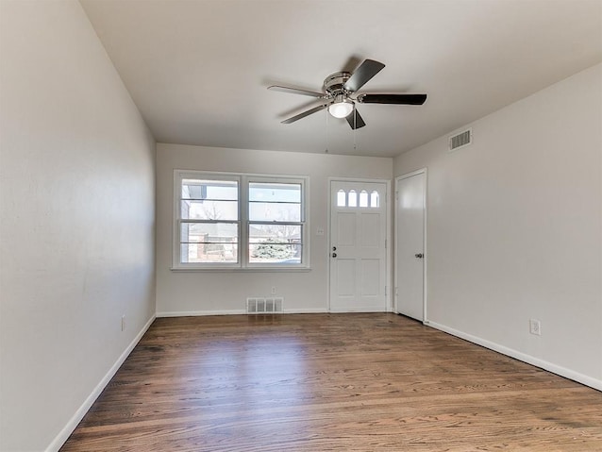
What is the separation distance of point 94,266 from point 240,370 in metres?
1.45

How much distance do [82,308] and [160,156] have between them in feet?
10.4

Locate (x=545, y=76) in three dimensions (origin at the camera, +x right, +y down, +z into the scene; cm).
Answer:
(203, -124, 264)

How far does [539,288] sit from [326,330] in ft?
7.53

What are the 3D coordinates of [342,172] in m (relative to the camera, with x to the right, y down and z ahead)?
(0.67, -0.88, 5.20)

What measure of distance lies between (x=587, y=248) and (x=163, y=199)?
4.81 meters

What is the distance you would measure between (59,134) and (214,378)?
6.71 feet

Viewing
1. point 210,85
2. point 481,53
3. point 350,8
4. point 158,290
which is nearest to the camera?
point 350,8

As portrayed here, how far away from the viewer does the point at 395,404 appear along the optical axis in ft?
7.29

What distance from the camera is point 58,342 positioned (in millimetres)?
1670

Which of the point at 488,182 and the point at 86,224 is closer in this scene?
the point at 86,224

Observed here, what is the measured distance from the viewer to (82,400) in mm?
2008

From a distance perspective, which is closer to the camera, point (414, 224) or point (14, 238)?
point (14, 238)

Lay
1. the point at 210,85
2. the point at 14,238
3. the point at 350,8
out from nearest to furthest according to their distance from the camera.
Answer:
the point at 14,238 → the point at 350,8 → the point at 210,85

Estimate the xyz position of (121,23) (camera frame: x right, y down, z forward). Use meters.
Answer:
(-1.14, -1.29, 2.02)

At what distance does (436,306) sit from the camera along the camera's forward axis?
4.22 meters

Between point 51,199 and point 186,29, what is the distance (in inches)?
52.8

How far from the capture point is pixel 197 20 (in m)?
1.98

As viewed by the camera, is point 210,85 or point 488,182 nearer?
point 210,85

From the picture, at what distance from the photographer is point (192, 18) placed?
197 centimetres

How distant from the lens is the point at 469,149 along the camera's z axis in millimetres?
3726

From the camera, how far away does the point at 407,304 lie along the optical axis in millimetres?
4872

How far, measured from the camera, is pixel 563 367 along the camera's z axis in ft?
8.74
